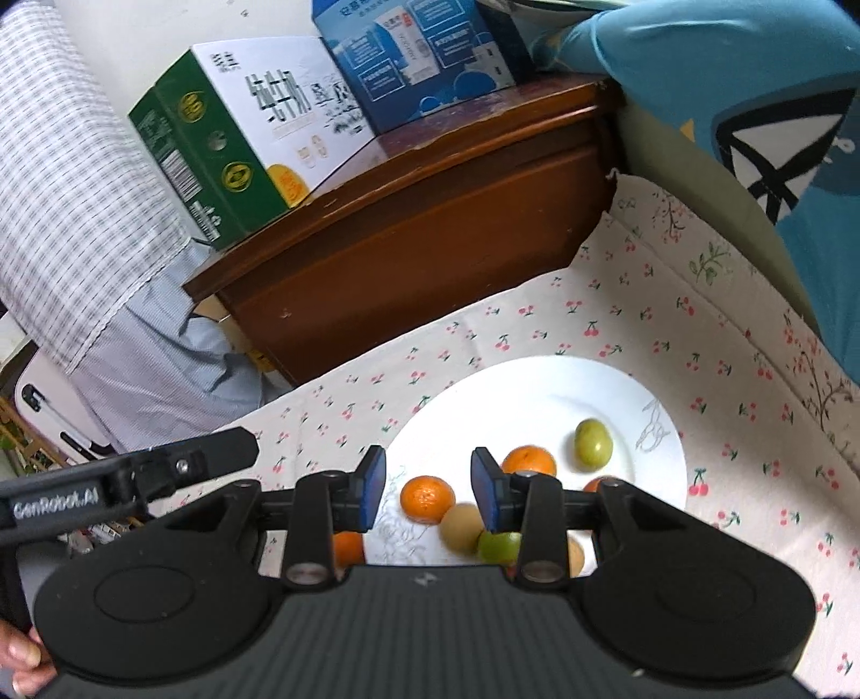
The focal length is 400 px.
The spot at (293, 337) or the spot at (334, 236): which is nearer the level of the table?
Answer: The spot at (293, 337).
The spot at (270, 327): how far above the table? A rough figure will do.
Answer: Roughly 2 in.
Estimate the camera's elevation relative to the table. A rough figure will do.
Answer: Roughly 9 in.
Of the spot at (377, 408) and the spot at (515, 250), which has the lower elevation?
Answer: The spot at (377, 408).
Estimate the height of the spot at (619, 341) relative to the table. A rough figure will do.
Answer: Roughly 0 in.
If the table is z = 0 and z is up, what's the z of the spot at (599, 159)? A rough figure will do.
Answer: Roughly 4 in.
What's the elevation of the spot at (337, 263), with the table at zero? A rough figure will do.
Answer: Roughly 4 in.
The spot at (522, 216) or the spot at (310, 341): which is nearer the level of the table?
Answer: The spot at (310, 341).
